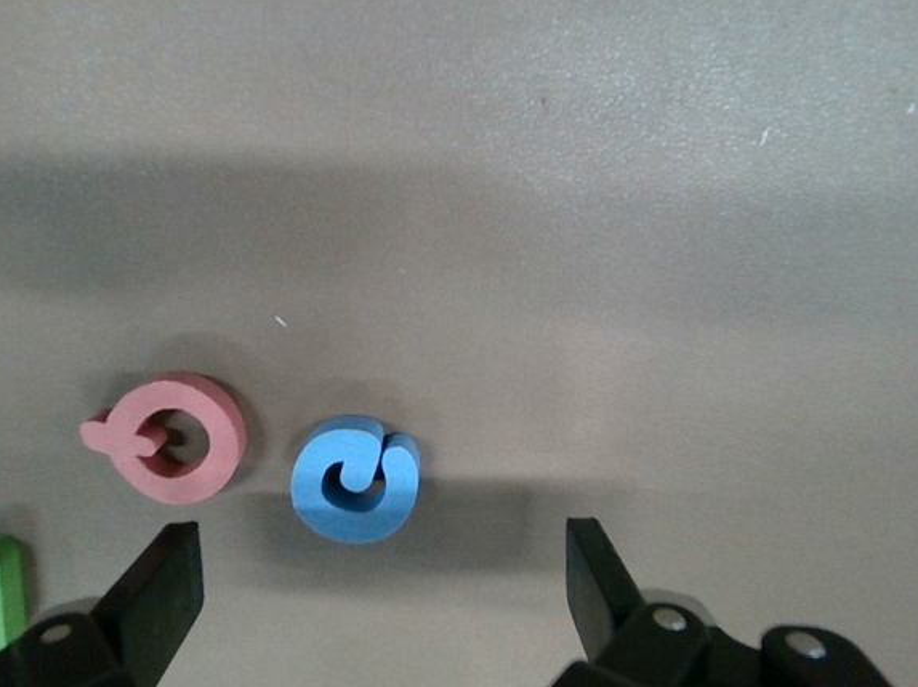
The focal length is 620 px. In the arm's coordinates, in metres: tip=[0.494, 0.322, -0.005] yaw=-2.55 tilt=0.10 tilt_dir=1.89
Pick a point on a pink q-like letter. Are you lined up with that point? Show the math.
Pink q-like letter: at (170, 436)
Spot straight below the gripper: (384, 530)
Error right in the image ≈ -0.054 m
Error up in the image ≈ 0.028 m
Image right, in the arm's axes = (cos(yaw), sin(yaw)) = (cos(-2.55), sin(-2.55)) = (-0.830, -0.558)
Image up, in the arm's axes = (-sin(yaw), cos(yaw)) = (0.558, -0.830)
Move = error right * image right + error up * image up = -0.054 * (-0.830, -0.558) + 0.028 * (0.558, -0.830) = (0.060, 0.007) m
Target = tip + move = (0.494, 0.322) + (0.060, 0.007) = (0.554, 0.329) m
Distance to move = sqrt(0.060^2 + 0.007^2) = 0.060 m
Lined up (within 0.02 m)? 0.060 >= 0.02, so no
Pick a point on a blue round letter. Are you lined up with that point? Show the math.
Blue round letter: at (358, 481)
Spot straight below the gripper: (384, 530)
Error right in the image ≈ -0.005 m
Error up in the image ≈ 0.020 m
Image right, in the arm's axes = (cos(yaw), sin(yaw)) = (cos(-2.55), sin(-2.55)) = (-0.830, -0.558)
Image up, in the arm's axes = (-sin(yaw), cos(yaw)) = (0.558, -0.830)
Move = error right * image right + error up * image up = -0.005 * (-0.830, -0.558) + 0.020 * (0.558, -0.830) = (0.015, -0.014) m
Target = tip + move = (0.494, 0.322) + (0.015, -0.014) = (0.509, 0.308) m
Distance to move = sqrt(0.015^2 + (-0.014)^2) = 0.021 m
Lined up (within 0.02 m)? 0.021 >= 0.02, so no
